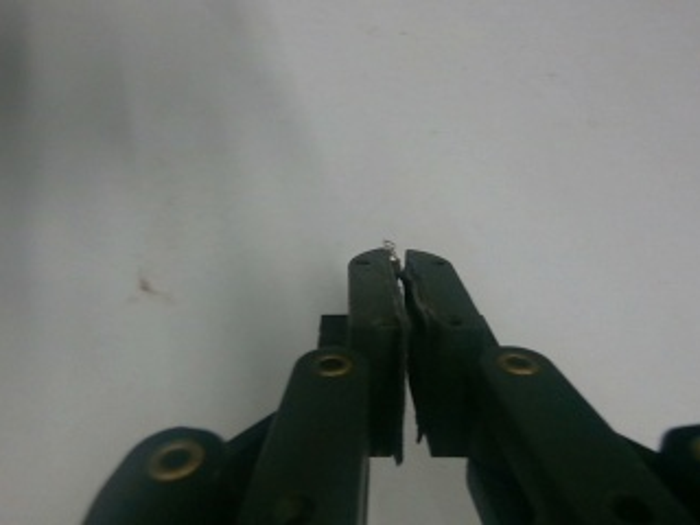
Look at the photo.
Okay, the point at 351,36 versus the point at 379,243: which one's closer to the camera?
=> point at 379,243
Now determine: the point at 254,176 or the point at 33,462, which is farther from the camera?
=> point at 254,176
the camera and the point at 152,44 less than 30 cm apart?
=> yes
Give me the range from the camera to the point at 392,197. Give it in cm. Just the number.
=> 15.6
What's the range from the camera to the point at 510,232? Give it in cm. Just the number.
=> 15.9
Estimate the true distance between the point at 351,36 and the point at 379,243. Give it in cm. Just the number.
=> 9.8
